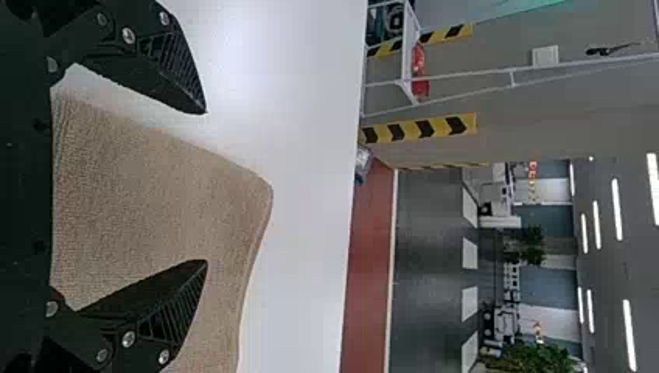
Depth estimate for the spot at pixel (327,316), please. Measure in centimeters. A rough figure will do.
46
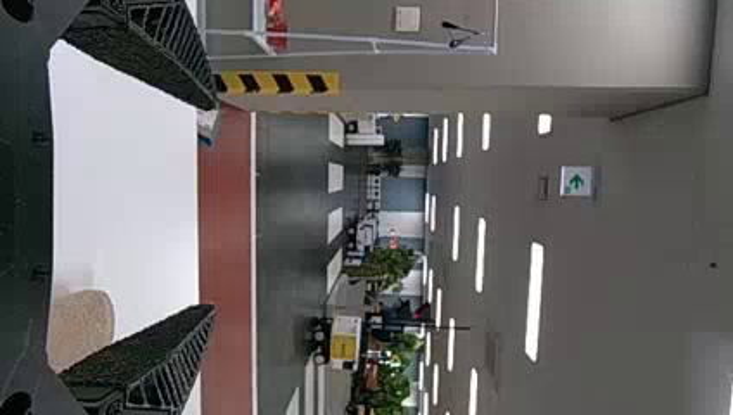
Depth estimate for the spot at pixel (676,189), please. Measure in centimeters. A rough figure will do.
208
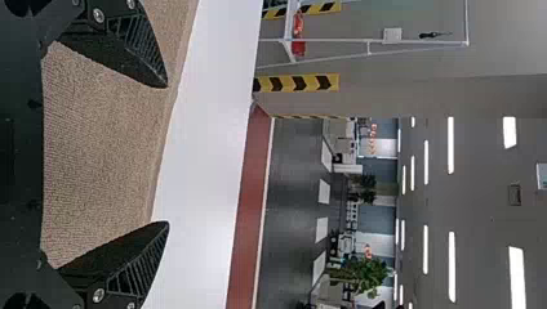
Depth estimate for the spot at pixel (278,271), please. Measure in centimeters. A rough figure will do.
370
